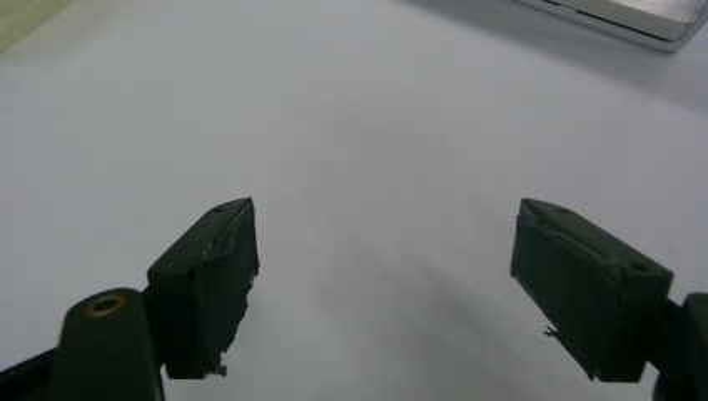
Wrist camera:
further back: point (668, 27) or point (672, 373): Point (668, 27).
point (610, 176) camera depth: 15.4 cm.
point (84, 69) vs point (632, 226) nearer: Point (632, 226).
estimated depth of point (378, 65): 19.1 cm.
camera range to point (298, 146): 16.3 cm.
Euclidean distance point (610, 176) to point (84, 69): 26.2 cm.
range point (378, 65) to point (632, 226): 13.6 cm.
